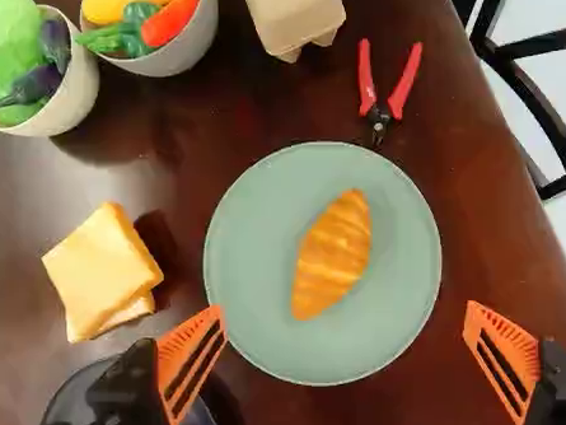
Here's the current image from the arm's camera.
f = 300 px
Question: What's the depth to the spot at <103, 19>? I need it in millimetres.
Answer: 419mm

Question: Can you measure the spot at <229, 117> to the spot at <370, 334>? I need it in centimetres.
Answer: 30.7cm

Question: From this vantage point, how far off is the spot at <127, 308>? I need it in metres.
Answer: 0.376m

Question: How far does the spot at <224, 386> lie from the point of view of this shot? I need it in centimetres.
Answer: 33.6cm

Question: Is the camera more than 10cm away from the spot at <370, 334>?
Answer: yes

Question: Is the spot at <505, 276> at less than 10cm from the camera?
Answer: no

